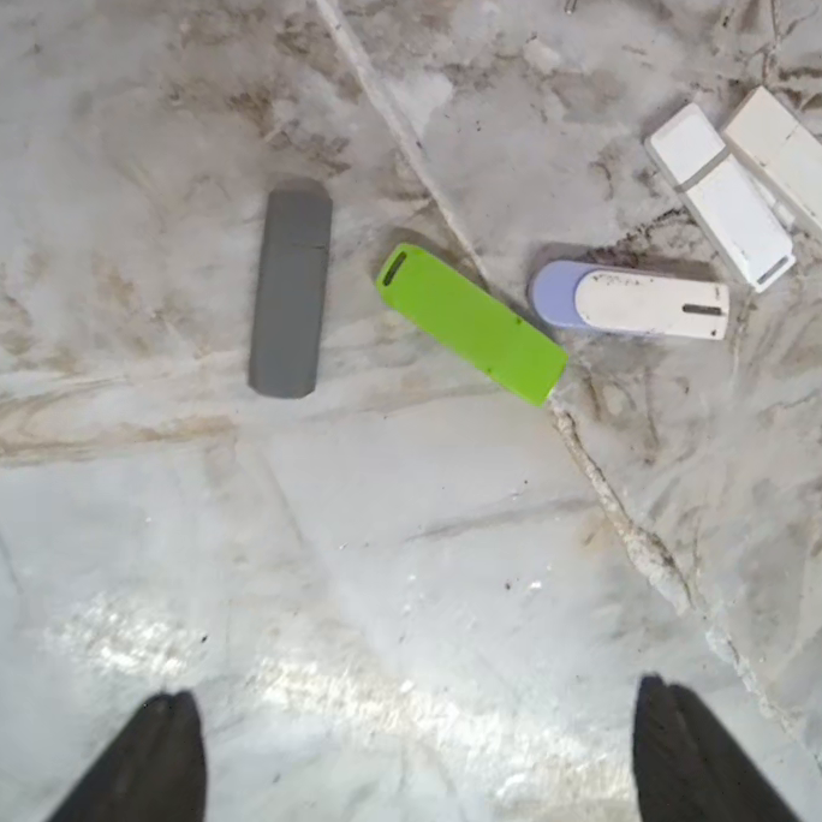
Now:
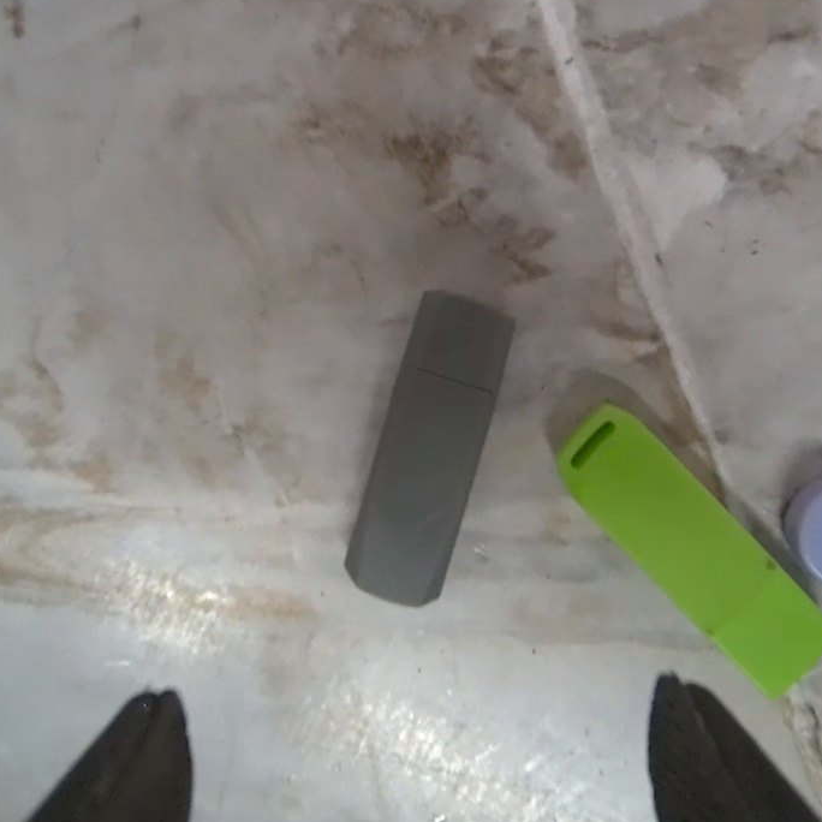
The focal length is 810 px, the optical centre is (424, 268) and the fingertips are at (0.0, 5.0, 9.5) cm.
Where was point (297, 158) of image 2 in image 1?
[167, 121]
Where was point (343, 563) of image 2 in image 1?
[247, 386]
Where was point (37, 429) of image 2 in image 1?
[16, 342]
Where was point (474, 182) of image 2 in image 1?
[289, 116]
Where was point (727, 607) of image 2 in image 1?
[498, 353]
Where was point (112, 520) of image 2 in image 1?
[81, 394]
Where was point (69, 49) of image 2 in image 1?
out of view
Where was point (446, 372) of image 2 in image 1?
[292, 242]
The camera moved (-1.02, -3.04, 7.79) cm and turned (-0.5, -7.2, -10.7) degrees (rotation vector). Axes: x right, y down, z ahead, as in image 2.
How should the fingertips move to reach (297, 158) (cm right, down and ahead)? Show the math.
Match in image 1: (167, 121)
Lens distortion: small, but non-square pixels can throw off triangulation
Estimated depth ≈ 15.4 cm
Right of the camera = (x - centre x) * depth / focal length = (297 - 424) * 15.4 / 810 = -2.4 cm
Down from the camera = (y - centre y) * depth / focal length = (158 - 268) * 15.4 / 810 = -2.1 cm
From the fingertips = (right, down, depth) - fingertips = (-2.4, -2.1, 15.4) - (0.0, 5.0, 9.5) = (-2.4, -7.1, 5.9) cm
Between the fingers? no
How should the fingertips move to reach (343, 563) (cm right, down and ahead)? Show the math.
Match in image 1: (247, 386)
Lens distortion: small
Corrected for the turn = (247, 386) rotated by (0.5, 7.2, 10.7) degrees = (333, 352)
Disparity in y = 352 - 563 = -211 px
Pixels from centre = 352 - 268 = 84 px
Depth = (focal length * move down - pixels from centre * move ahead) / disparity = (810 * (-3.04) - 84 * 7.79) / (-211) = (-2462.4 - 654.36) / (-211) = -3116.76 / (-211) = 14.8 cm
Right of the camera ≈ -1.5 cm
Down from the camera ≈ 5.0 cm
From the fingertips = (right, down, depth) - fingertips = (-1.5, 5.0, 14.8) - (0.0, 5.0, 9.5) = (-1.5, 0.0, 5.3) cm
Between the fingers? no
